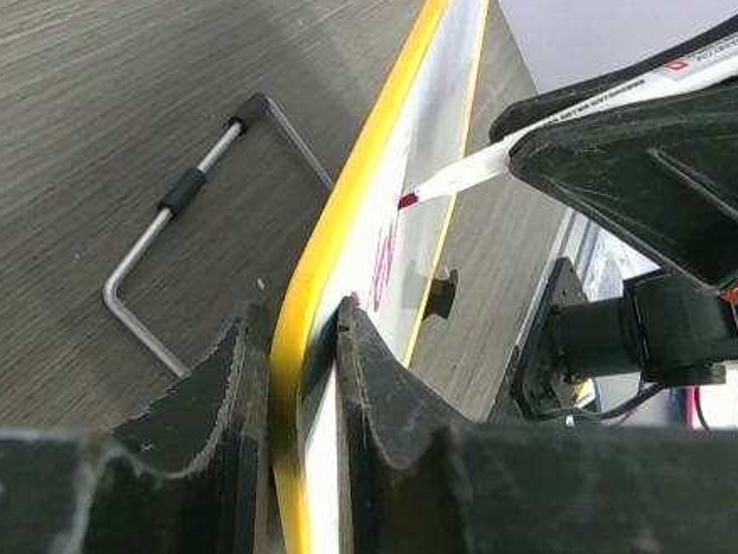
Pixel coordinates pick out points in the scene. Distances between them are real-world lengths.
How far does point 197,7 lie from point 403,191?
183mm

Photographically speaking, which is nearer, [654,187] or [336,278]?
[336,278]

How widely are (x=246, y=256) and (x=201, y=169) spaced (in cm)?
4.6

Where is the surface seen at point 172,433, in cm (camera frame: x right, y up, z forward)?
(-2.3, -1.8, 7.6)

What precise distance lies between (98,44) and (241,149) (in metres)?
0.084

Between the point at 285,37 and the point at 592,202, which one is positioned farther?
the point at 285,37

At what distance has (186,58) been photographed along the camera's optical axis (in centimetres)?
30.5

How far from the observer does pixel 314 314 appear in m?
0.120

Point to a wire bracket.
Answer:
(179, 194)

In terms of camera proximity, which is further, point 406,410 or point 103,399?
point 103,399

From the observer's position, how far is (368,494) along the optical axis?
0.067 m

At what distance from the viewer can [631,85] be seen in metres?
0.182

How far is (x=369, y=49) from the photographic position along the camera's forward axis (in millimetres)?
451

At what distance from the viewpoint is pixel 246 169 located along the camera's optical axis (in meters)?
0.323

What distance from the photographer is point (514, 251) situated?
1.886 ft

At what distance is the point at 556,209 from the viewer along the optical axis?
0.692m

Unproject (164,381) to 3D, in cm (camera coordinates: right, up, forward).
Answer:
(-8.1, -4.1, 25.8)
